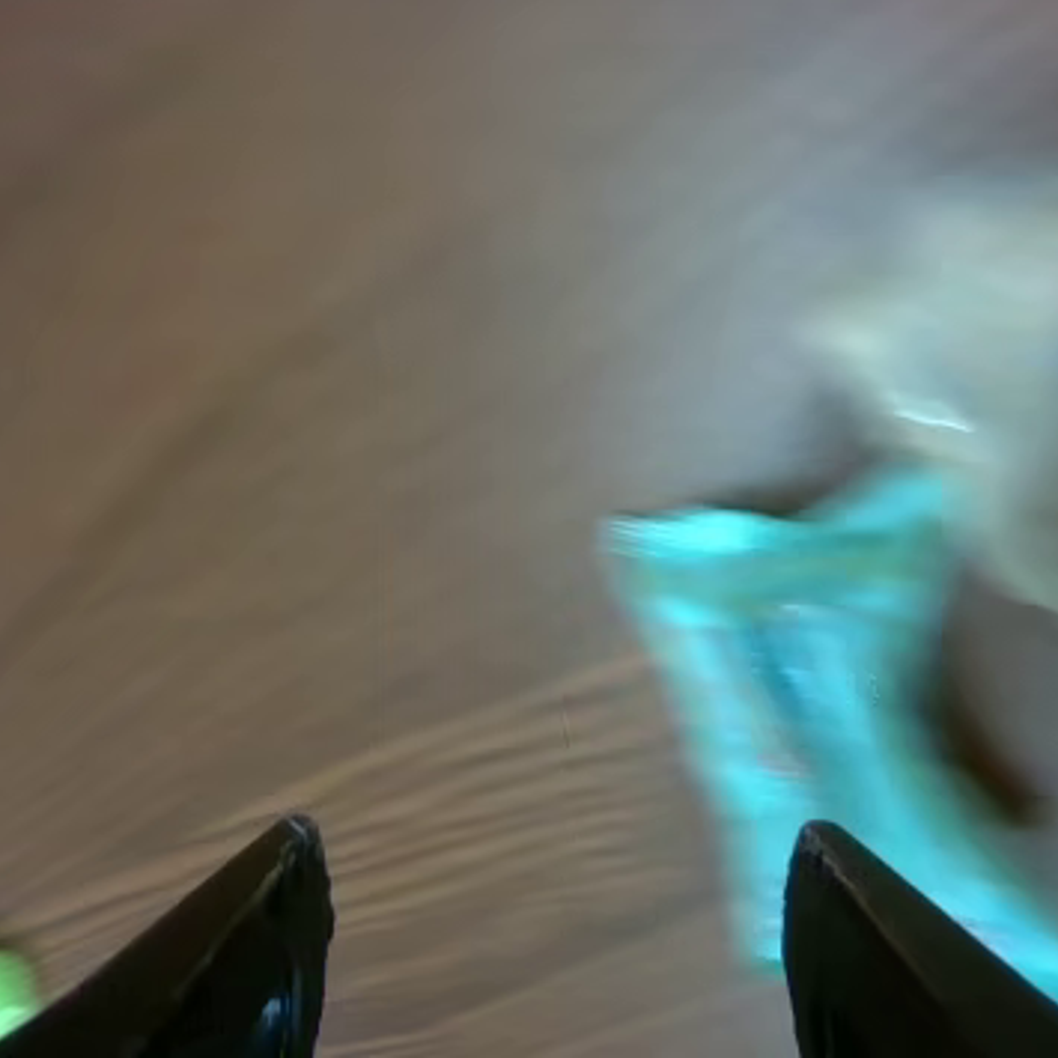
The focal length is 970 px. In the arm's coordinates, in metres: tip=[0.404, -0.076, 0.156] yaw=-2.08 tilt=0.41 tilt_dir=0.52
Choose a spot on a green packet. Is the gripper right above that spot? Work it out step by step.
Green packet: at (782, 606)
Where the gripper would land: (781, 527)
Offset right in the image: about 0.002 m
Offset up in the image: about -0.020 m
Image right, in the arm's axes = (cos(yaw), sin(yaw)) = (cos(-2.08), sin(-2.08)) = (-0.487, -0.873)
Image up, in the arm's axes = (-sin(yaw), cos(yaw)) = (0.873, -0.487)
Move = offset right * image right + offset up * image up = 0.002 * (-0.487, -0.873) + (-0.020) * (0.873, -0.487) = (-0.018, 0.008) m
Goal = tip + move = (0.404, -0.076) + (-0.018, 0.008) = (0.386, -0.068) m
Distance to move = sqrt((-0.018)^2 + 0.008^2) = 0.01970 m
Lined up (within 0.02 m)? 0.01970 < 0.02, so yes
